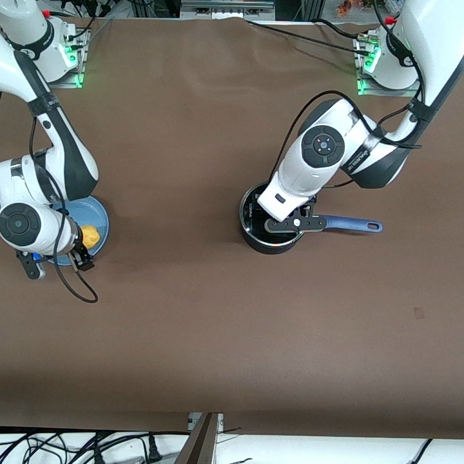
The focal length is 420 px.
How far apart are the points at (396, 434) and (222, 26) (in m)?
1.223
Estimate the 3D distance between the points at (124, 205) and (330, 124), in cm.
64.2
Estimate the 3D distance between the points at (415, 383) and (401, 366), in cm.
4.8
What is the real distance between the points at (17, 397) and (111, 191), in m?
0.553
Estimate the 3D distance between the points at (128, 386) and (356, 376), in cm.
53.8
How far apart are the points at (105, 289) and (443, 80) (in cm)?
84.5
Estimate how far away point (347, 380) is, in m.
0.993
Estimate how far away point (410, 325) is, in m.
1.031
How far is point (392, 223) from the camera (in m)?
1.116
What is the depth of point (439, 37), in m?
0.614
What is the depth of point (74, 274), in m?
1.071
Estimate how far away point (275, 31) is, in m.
1.306
